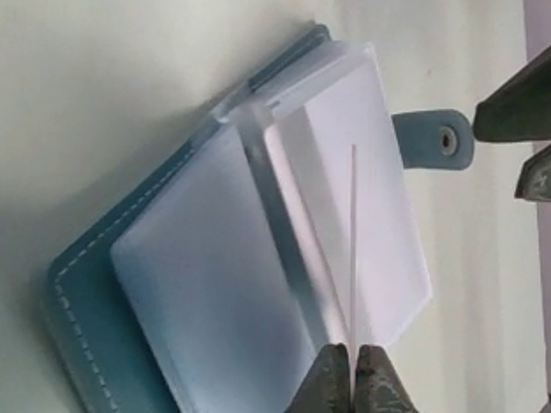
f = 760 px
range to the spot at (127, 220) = 149 millimeters
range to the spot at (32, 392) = 136 millimeters
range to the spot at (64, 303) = 135 millimeters
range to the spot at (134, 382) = 146 millimeters
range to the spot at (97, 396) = 142 millimeters
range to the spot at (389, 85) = 323 millimeters
